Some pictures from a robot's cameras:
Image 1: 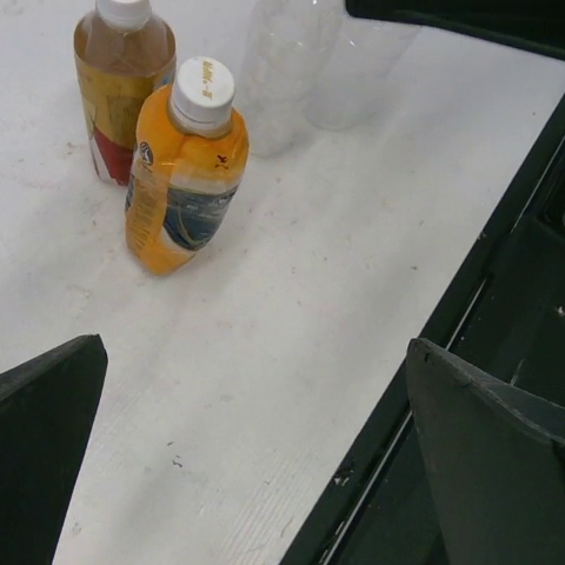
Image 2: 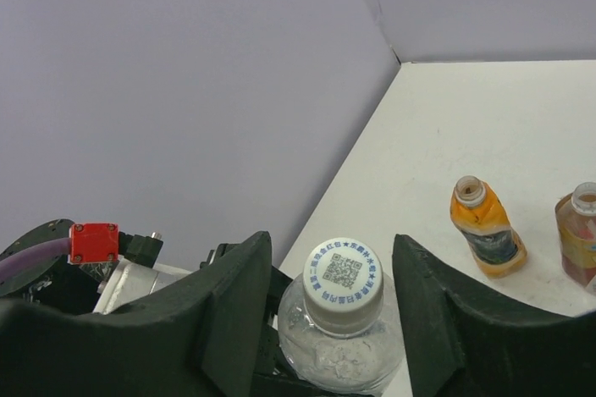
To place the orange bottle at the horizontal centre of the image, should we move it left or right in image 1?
Right
